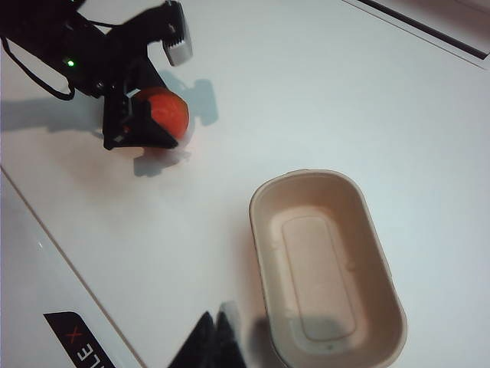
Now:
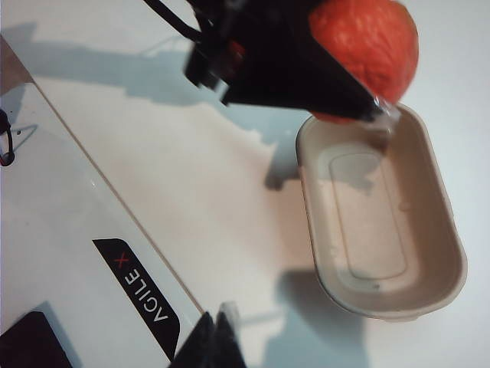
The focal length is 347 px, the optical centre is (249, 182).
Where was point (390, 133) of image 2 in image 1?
[333, 197]
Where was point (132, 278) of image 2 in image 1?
[85, 354]
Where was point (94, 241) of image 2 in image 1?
[45, 316]
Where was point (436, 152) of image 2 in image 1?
[376, 214]
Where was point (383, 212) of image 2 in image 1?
[332, 273]
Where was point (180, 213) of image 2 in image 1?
[136, 281]
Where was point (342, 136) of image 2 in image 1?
[292, 200]
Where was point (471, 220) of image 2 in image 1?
[410, 277]
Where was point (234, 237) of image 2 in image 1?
[191, 304]
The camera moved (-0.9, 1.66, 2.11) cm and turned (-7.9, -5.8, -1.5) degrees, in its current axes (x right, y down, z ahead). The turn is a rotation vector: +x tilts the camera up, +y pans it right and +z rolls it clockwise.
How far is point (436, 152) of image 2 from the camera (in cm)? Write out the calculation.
Same point in image 1: (376, 214)
Lens distortion: small
With the camera's turn undone = (376, 214) rotated by (7.9, 5.8, 1.5) degrees = (417, 170)
Disparity in x = 417 - 436 = -19 px
Pixels from centre = 417 - 249 = 168 px
Depth = (focal length × move right - pixels from centre × move ahead) / disparity = (347 × (-0.9) - 168 × 2.11) / (-19) = (-312.3 - 354.48) / (-19) = -666.78 / (-19) = 35.1 cm
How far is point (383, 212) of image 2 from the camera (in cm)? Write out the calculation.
Same point in image 1: (332, 273)
Lens distortion: small
With the camera's turn undone = (332, 273) rotated by (7.9, 5.8, 1.5) degrees = (366, 228)
Disparity in x = 366 - 383 = -17 px
Pixels from centre = 366 - 249 = 117 px
Depth = (focal length × move right - pixels from centre × move ahead) / disparity = (347 × (-0.9) - 117 × 2.11) / (-17) = (-312.3 - 246.87) / (-17) = -559.17 / (-17) = 32.9 cm
